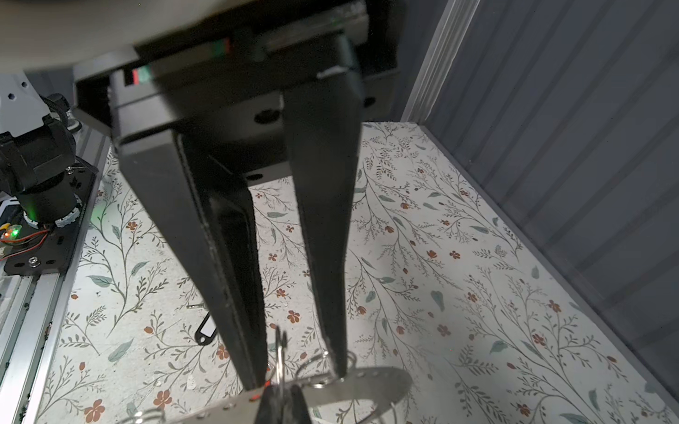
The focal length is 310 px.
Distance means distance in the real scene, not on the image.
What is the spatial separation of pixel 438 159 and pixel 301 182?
0.71 m

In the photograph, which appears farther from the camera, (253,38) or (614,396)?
(614,396)

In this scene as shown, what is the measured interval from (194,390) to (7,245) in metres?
0.31

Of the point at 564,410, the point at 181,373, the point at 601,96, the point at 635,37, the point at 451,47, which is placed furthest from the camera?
the point at 451,47

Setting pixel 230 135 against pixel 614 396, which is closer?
pixel 230 135

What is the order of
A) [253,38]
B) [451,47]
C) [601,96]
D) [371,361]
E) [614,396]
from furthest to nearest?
[451,47] > [601,96] > [614,396] > [371,361] > [253,38]

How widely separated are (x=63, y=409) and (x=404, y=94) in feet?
2.88

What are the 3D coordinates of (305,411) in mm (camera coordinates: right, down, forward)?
(-9, 48, 78)

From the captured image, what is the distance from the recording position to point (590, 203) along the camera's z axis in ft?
1.85

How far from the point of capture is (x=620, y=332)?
1.756ft

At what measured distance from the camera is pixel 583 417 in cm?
40.7

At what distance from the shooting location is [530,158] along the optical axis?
2.122 feet

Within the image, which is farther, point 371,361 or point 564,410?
point 564,410

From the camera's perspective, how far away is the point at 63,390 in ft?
0.86

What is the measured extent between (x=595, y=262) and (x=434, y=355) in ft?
1.07

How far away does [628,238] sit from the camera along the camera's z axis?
0.52 m

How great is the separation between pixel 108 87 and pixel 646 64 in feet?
2.10

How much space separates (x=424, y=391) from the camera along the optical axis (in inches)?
14.67

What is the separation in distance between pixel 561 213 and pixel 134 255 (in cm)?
68.5

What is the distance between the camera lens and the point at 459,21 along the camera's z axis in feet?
2.48

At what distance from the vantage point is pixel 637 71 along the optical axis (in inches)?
20.06

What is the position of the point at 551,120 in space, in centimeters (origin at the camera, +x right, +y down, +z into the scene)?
(35.1, -14.4, 61.2)

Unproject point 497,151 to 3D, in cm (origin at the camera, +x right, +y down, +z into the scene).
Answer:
(31.2, -11.4, 70.8)
